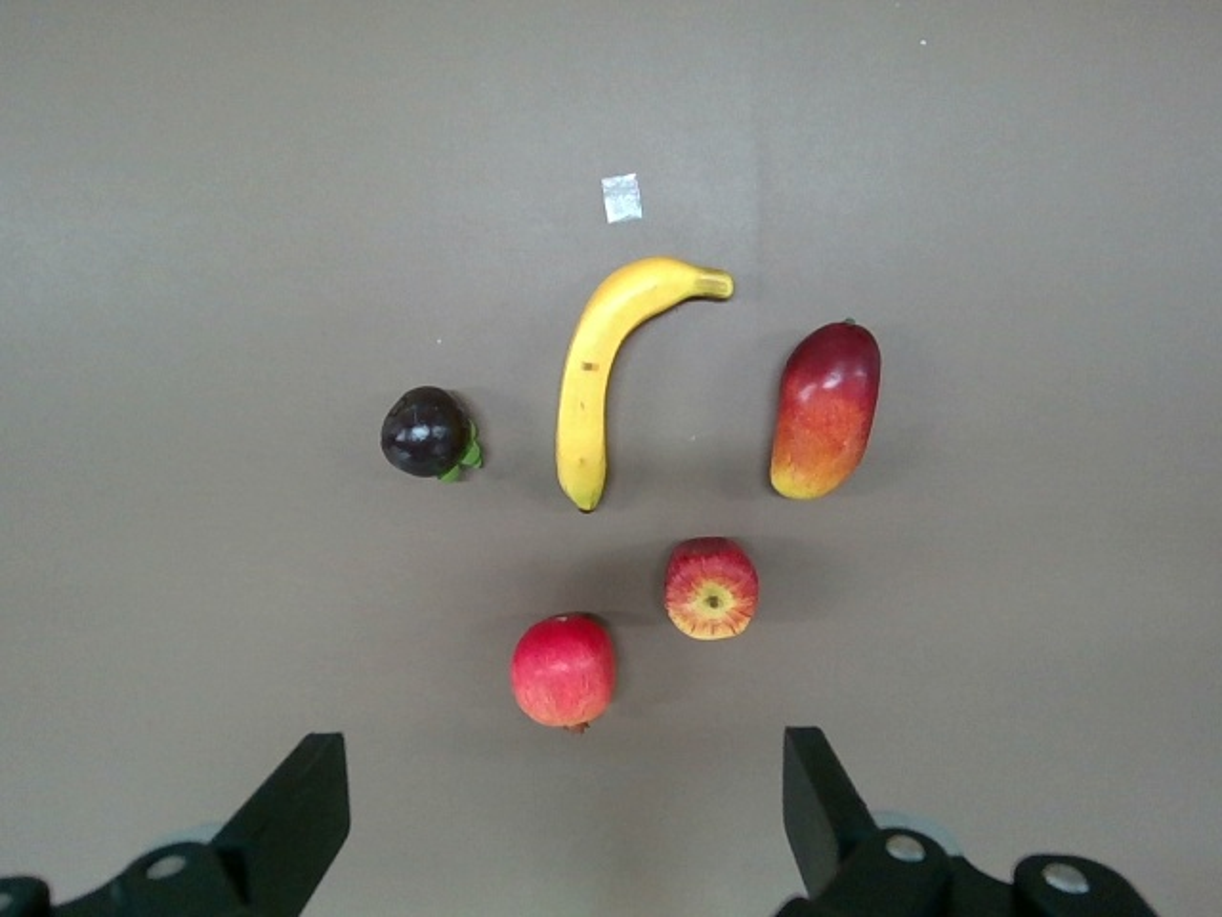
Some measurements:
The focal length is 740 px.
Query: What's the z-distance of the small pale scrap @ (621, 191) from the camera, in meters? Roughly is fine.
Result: 0.50 m.
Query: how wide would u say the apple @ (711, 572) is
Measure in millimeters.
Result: 62 mm.
